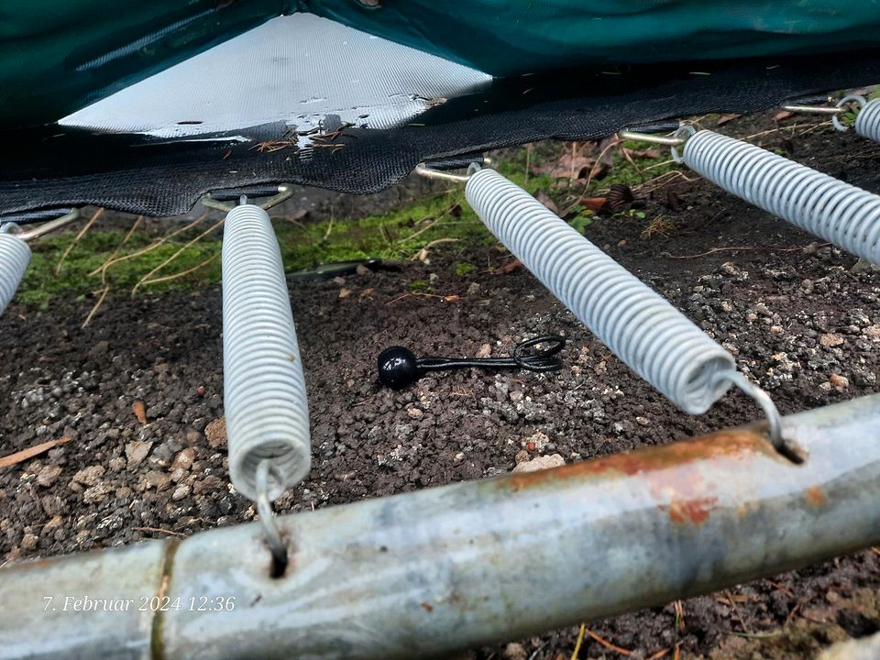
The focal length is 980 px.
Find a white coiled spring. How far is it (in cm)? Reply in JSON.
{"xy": [261, 358], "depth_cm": 34.3}
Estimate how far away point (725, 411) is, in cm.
43.1
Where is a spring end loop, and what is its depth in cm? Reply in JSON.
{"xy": [269, 520], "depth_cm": 28.4}
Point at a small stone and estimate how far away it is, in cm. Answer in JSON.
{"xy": [541, 463], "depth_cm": 42.0}
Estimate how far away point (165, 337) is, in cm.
55.6
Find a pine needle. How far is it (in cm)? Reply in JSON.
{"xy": [148, 247], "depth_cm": 70.6}
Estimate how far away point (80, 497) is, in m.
0.439
